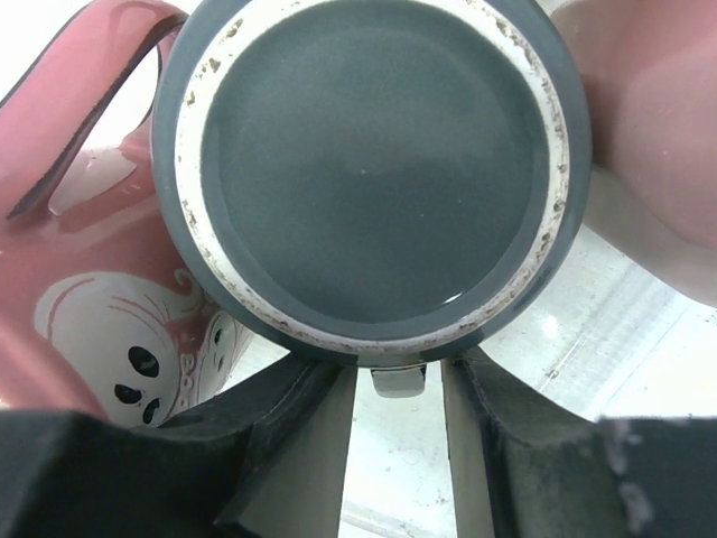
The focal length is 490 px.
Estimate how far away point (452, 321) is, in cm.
9.8
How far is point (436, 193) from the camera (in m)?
0.091
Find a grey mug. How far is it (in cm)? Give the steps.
Location: (376, 168)
Endpoints: (159, 198), (586, 198)
Span in the image = 586 − 159 = 427 px
True span ≈ 8.1 cm
Distance from the camera = focal length × true span / span in the image = 490 × 8.1 / 427 = 9.3 cm
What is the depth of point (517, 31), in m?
0.081
